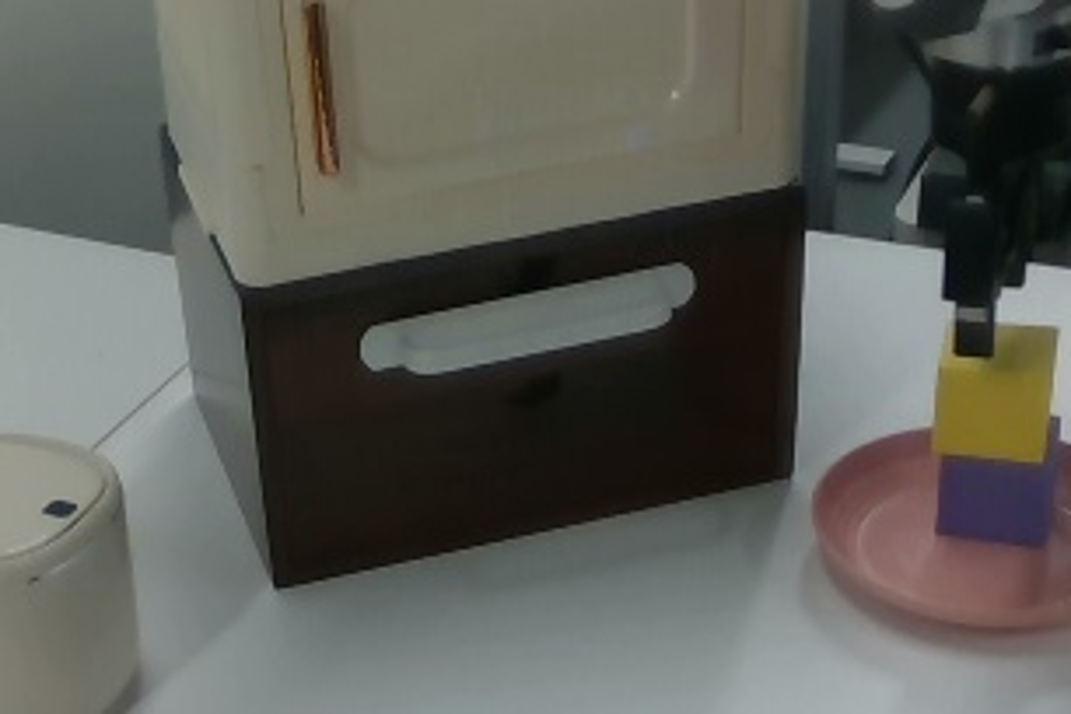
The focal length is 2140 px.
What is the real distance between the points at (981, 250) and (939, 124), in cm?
7.7
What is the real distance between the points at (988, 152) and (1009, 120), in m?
0.021
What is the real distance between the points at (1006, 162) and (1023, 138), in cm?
1.6
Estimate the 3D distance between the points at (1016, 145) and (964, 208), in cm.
4.6
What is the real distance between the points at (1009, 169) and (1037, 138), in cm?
2.4
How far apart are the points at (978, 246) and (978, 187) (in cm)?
3.9
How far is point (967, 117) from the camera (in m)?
1.153
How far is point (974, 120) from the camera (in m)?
1.151
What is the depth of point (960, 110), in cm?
115.5
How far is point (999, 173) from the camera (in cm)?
115.8
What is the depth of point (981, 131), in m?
1.152
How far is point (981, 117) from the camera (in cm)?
114.8
